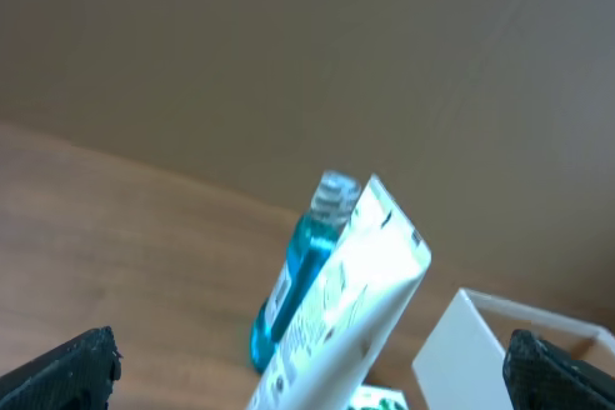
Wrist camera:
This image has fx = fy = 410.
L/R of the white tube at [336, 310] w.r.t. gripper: right
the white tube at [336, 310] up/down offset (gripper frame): down 44 millimetres
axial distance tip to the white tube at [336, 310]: 65 millimetres
